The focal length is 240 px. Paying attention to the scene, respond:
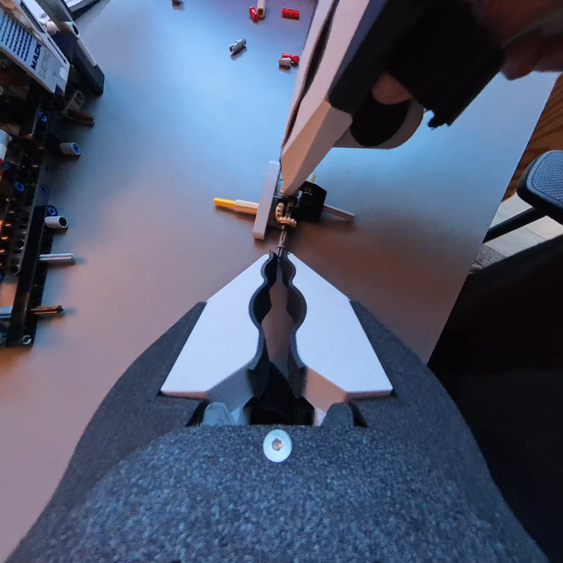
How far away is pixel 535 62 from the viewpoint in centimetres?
10.3

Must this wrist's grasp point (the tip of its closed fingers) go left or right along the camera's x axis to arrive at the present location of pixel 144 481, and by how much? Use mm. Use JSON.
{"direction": "left", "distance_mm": 26}

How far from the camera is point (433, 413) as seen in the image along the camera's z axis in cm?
5.9

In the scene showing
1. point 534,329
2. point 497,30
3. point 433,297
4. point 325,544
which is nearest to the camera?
point 325,544

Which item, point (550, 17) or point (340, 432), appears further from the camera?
point (550, 17)

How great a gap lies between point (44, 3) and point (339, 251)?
226 millimetres

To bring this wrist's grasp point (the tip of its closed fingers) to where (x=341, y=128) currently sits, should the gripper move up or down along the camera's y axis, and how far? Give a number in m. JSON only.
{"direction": "up", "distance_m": 0.052}

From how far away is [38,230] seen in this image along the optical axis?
5.69 inches

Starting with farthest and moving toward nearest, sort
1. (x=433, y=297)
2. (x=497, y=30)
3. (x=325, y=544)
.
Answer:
(x=433, y=297) > (x=497, y=30) > (x=325, y=544)

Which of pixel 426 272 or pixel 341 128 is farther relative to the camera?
pixel 426 272

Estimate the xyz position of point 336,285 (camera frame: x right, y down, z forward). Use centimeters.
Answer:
(3.6, 0.2, 15.3)

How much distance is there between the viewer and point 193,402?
6.1 cm

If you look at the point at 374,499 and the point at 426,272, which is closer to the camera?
the point at 374,499

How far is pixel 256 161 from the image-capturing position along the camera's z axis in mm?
174

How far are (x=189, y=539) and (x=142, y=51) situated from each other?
295mm

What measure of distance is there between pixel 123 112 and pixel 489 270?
0.944 ft

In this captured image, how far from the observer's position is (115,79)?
7.31 inches

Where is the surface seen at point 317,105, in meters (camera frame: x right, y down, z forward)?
(0.015, -0.073, 0.098)

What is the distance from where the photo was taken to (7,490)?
0.386ft

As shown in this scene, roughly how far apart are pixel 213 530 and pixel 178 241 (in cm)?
14.6

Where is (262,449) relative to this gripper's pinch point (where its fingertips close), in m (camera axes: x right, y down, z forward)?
(-0.004, 0.049, -0.103)

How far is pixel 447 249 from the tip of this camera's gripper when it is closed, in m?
0.115

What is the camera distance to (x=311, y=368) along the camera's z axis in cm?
7.0

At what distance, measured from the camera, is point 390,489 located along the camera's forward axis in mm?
44

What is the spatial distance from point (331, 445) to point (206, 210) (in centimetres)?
15.3

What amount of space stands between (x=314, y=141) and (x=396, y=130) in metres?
0.043

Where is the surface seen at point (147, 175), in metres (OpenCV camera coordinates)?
(-0.094, -0.075, 0.166)
